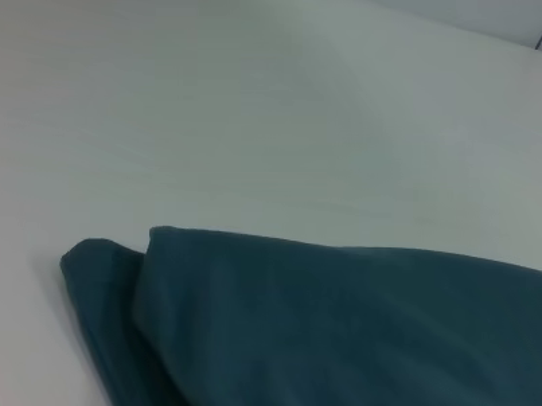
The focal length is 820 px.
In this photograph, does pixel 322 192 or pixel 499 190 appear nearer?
pixel 322 192

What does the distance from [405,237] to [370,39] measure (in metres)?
0.491

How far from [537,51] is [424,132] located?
0.659m

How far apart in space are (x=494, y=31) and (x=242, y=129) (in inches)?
31.75

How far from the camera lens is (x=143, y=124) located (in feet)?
1.572

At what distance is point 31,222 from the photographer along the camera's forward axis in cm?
34.5

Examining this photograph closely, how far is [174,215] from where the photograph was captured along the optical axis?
1.300ft

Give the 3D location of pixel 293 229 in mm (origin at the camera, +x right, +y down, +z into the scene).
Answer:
(12, 14, 431)

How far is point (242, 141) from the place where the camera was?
0.513m

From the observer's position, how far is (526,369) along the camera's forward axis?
1.295ft

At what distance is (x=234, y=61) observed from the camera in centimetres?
66.0

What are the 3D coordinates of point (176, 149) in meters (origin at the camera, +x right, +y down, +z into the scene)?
(-0.054, -0.030, 0.466)

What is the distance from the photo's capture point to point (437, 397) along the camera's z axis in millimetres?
346

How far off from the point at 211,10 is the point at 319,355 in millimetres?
510

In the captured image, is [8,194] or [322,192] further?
[322,192]

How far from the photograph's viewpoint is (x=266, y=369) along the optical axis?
30.8cm

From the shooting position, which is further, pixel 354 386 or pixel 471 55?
pixel 471 55

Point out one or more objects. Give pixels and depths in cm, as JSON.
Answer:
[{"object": "shirt", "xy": [388, 382], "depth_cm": 34.2}]
